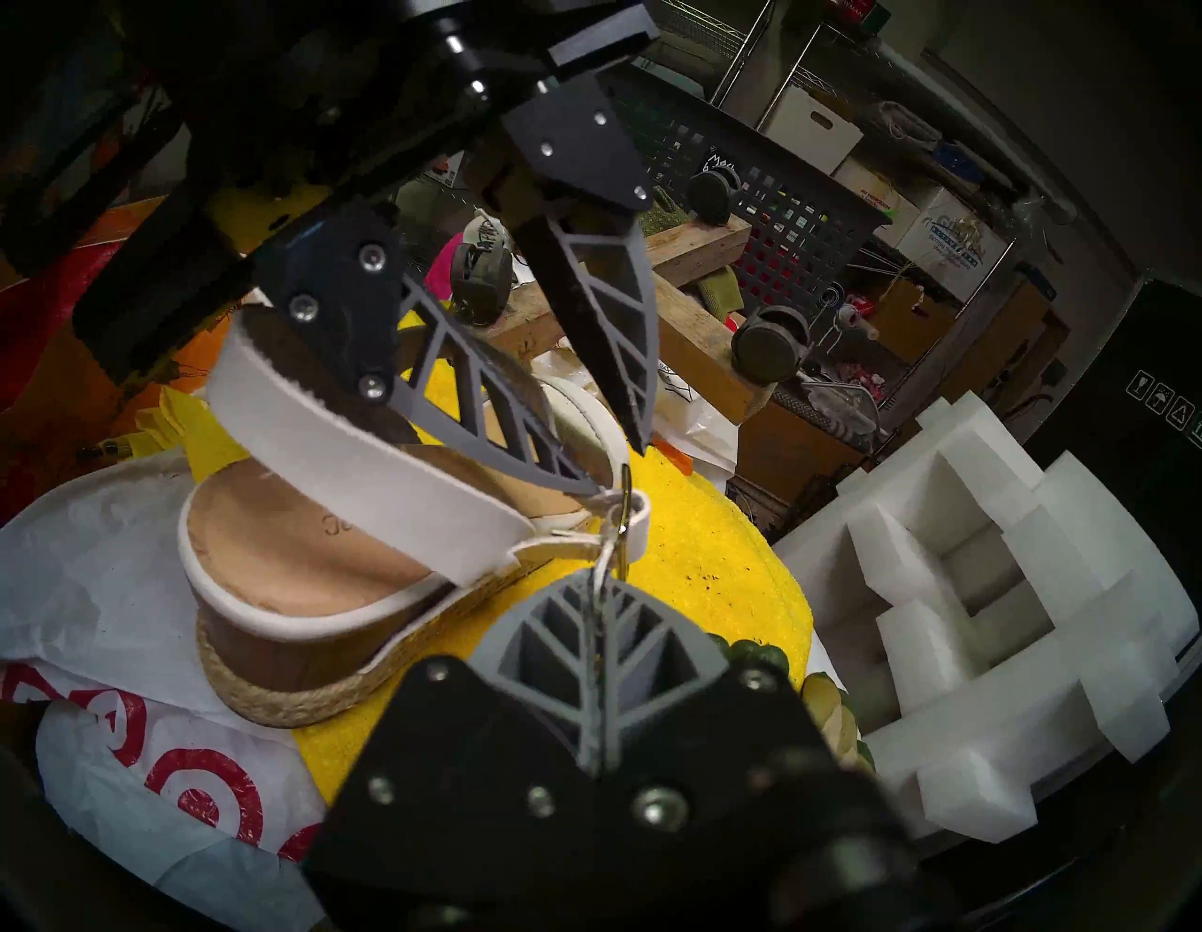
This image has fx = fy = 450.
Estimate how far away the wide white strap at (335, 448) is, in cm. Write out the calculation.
Real size ~ 7.5 cm
Endpoints: (216, 363), (499, 566)
Size in pixels = sqrt((499 - 216)**2 + (566 - 363)**2) = 348 px
Distance = focal length * real size / size in pixels = 450 * 7.5 / 348 = 9.7 cm
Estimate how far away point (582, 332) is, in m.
0.123
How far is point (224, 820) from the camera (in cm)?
10.0
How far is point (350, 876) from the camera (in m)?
0.038
